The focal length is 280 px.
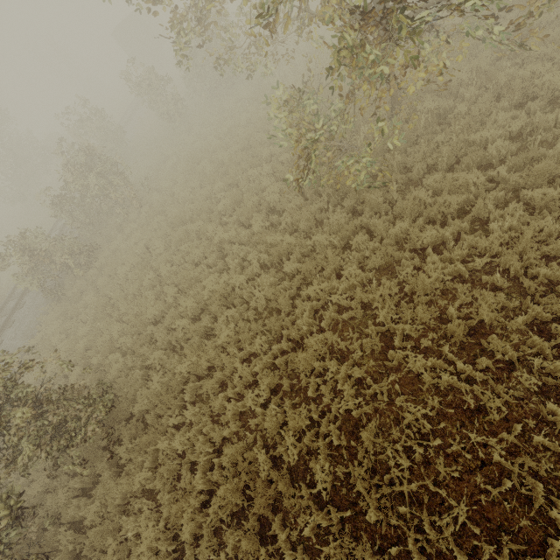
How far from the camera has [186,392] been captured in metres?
7.14

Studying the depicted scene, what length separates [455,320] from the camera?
5.21m

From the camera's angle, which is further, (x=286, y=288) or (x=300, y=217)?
(x=300, y=217)

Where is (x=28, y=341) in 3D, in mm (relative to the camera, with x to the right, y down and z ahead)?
(-10711, 2627, 11922)

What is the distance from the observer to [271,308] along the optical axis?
7695 millimetres

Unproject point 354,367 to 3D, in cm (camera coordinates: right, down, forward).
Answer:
(145, 169, 543)

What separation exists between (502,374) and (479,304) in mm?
1329

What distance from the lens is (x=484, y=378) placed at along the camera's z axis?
188 inches

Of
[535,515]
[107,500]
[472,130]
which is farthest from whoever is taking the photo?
[472,130]

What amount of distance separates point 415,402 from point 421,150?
614cm

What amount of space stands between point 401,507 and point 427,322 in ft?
10.3

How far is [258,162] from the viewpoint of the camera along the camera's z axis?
11289 mm

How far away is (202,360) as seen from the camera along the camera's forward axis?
7141 millimetres

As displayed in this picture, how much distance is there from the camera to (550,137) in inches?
260

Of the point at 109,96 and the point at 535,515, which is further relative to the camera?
the point at 109,96

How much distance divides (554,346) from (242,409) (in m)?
5.85

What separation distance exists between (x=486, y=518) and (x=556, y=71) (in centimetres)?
952

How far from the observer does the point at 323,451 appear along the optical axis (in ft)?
16.9

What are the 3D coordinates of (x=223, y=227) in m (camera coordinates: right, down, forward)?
(-2.04, -1.88, 10.11)

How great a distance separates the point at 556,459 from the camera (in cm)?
396

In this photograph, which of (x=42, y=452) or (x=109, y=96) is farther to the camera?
(x=109, y=96)

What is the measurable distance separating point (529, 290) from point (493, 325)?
89 centimetres

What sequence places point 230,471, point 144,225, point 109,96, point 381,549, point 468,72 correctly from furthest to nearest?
point 109,96, point 144,225, point 468,72, point 230,471, point 381,549
